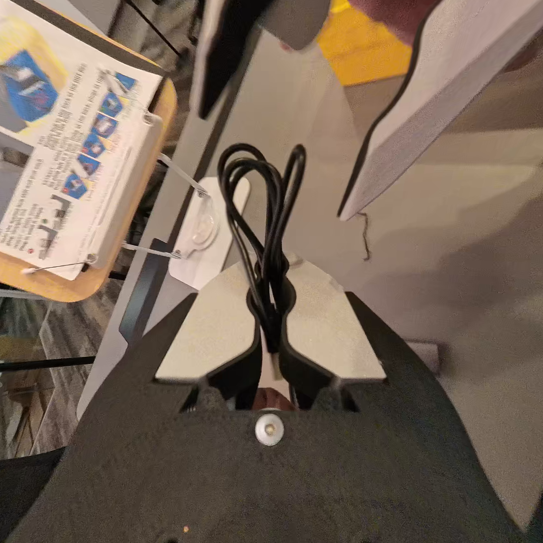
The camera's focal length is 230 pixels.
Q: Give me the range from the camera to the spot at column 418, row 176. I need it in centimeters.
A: 26 centimeters
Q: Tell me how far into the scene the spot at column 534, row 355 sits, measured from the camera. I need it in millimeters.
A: 180 millimeters
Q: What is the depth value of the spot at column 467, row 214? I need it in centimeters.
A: 22 centimeters
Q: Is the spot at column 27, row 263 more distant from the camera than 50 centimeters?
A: No
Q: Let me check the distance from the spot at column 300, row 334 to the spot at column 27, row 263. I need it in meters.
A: 0.39 meters
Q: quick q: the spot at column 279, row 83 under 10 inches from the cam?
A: No
